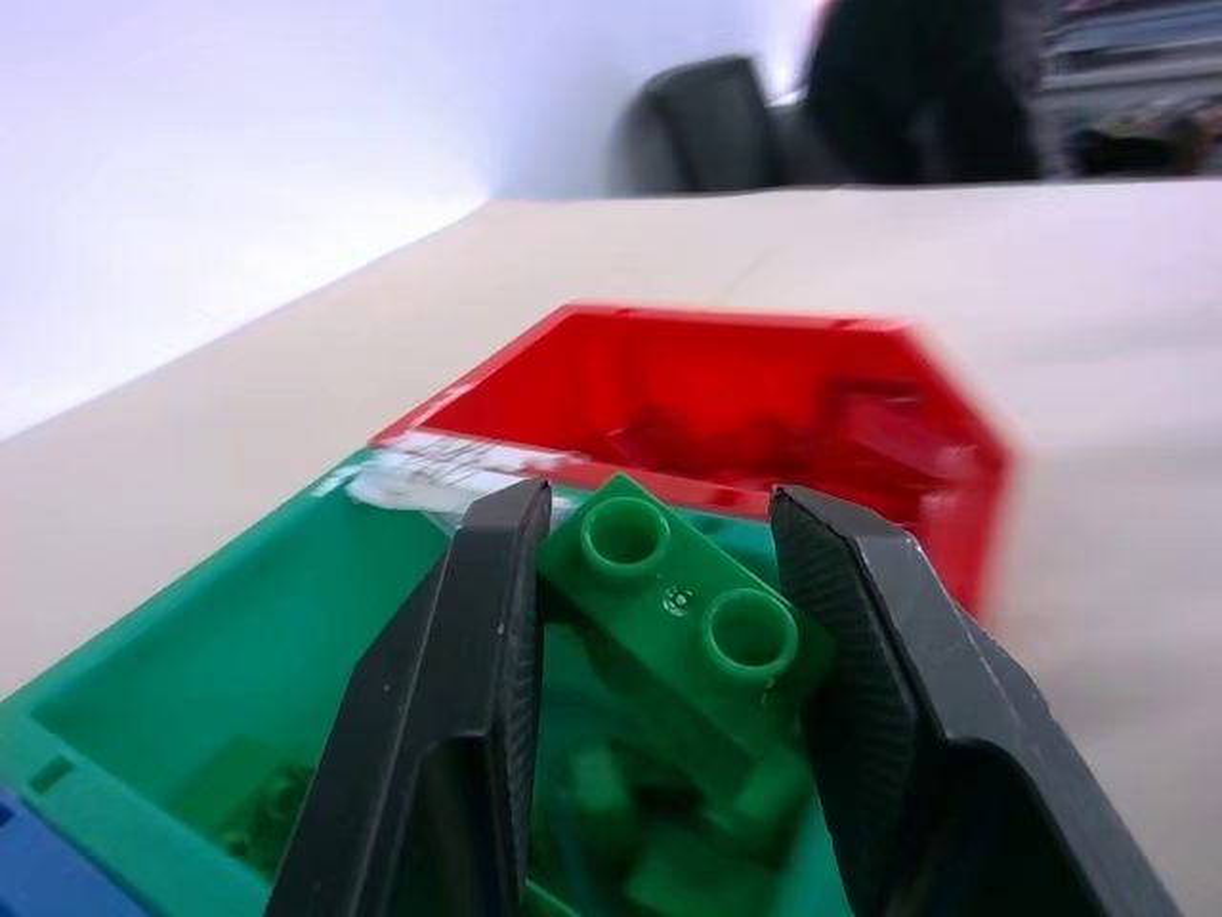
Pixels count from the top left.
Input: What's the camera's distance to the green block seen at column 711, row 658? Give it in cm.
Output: Roughly 7.6 centimetres
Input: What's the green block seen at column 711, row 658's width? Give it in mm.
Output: Roughly 20 millimetres
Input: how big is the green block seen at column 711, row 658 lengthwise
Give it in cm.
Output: Roughly 3.4 centimetres
